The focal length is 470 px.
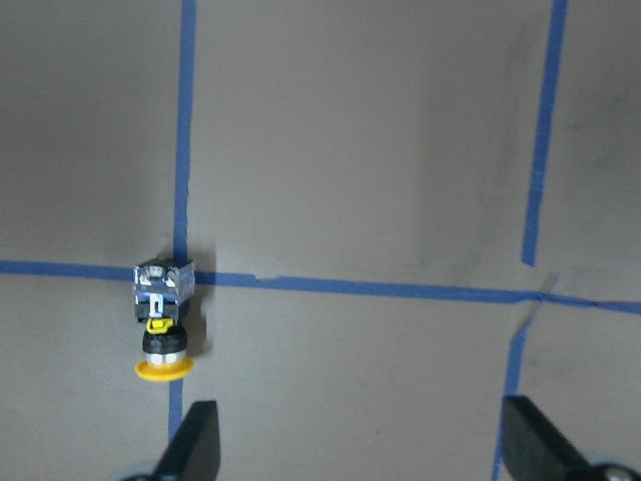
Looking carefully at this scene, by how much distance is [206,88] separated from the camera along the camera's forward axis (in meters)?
0.314

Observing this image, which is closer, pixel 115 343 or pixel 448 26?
pixel 448 26

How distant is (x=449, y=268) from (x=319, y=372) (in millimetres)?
119

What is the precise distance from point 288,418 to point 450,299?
14.7 cm

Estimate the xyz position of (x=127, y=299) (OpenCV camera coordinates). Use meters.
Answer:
(-0.140, 0.041, 0.335)

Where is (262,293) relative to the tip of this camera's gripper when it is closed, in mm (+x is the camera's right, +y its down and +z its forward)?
(-54, -21, 171)

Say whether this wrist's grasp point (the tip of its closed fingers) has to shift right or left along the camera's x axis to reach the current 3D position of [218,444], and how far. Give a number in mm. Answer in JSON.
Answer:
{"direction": "left", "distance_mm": 45}

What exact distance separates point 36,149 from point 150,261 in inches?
4.40

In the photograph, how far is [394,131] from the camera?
31.4cm

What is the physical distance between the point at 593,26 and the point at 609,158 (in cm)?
8.7

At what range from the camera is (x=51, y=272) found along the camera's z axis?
1.094 feet

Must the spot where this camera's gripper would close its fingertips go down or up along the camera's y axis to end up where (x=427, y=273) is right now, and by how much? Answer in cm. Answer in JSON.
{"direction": "up", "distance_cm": 3.6}

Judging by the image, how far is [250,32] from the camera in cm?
30.8

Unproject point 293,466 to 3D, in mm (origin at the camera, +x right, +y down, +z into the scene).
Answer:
(-21, 168, 348)

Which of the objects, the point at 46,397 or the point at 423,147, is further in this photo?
the point at 46,397

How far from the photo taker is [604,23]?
301mm

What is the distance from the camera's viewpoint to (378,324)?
0.332 m

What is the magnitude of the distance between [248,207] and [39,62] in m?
0.172

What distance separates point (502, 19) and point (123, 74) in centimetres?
25.4

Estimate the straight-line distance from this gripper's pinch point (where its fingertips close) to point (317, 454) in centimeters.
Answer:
21.2

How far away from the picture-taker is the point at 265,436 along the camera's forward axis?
346 millimetres

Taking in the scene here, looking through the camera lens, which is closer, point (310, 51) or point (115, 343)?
point (310, 51)

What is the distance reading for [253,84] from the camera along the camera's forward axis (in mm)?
312

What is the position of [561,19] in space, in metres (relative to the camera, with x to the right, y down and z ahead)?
(0.156, -0.145, 0.302)

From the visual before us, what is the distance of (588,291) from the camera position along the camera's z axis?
1.066 feet
